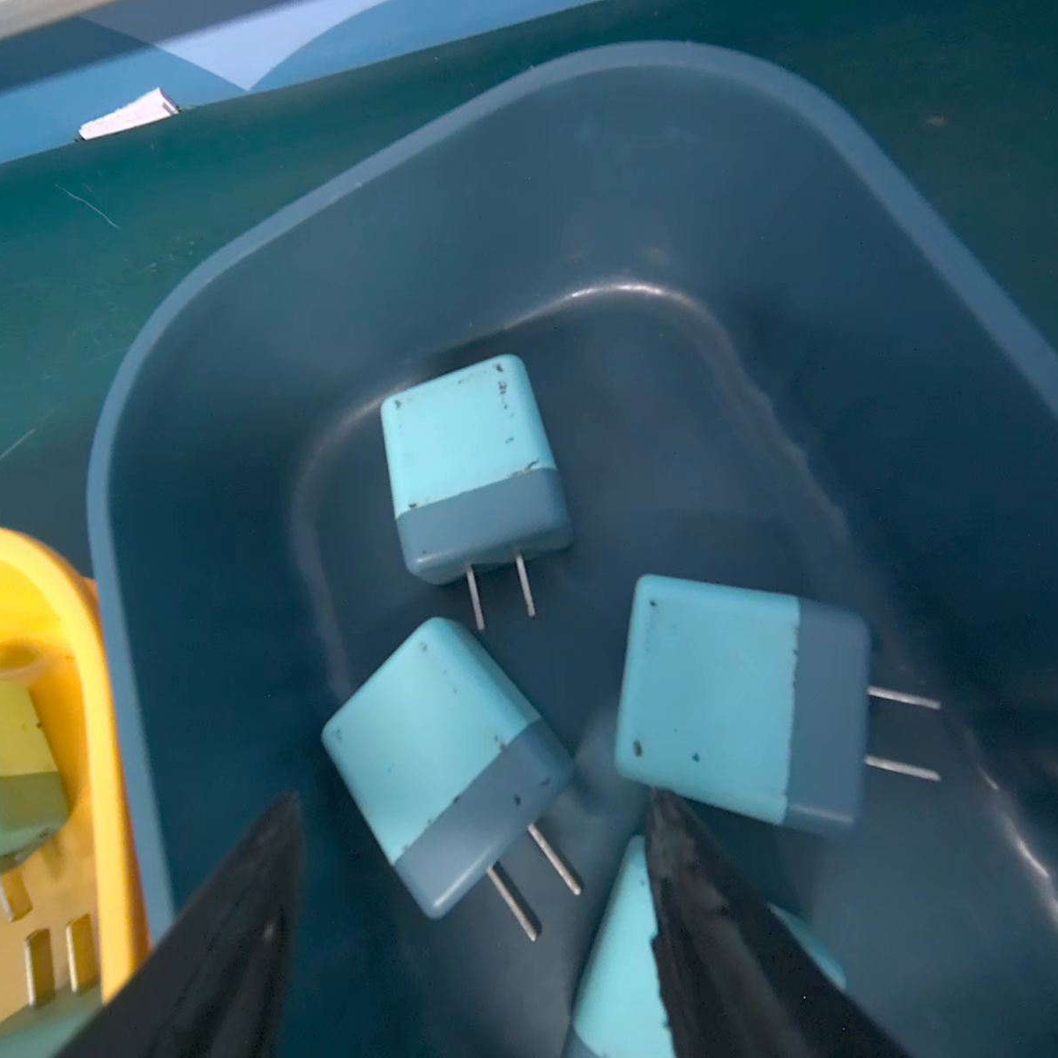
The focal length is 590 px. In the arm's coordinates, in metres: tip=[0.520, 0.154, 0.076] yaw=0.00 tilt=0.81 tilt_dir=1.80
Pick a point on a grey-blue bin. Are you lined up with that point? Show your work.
Grey-blue bin: pixel (851, 274)
Where the gripper would land if lowered vertically: (520, 813)
Gap right in the picture ~ 0.070 m
Gap up in the picture ~ 0.095 m
Picture right, in the arm's axes = (cos(yaw), sin(yaw)) = (cos(0.00), sin(0.00)) = (1.000, 0.000)
Picture up, in the arm's axes = (-sin(yaw), cos(yaw)) = (0.000, 1.000)
Move = gap right * picture right + gap up * picture up = 0.070 * (1.000, 0.000) + 0.095 * (0.000, 1.000) = (0.070, 0.095) m
New position = tip + move = (0.520, 0.154) + (0.070, 0.095) = (0.590, 0.249) m
Length of the move = sqrt(0.070**2 + 0.095**2) = 0.118 m
Lined up (within 0.02 m)? 0.118 >= 0.02, so no
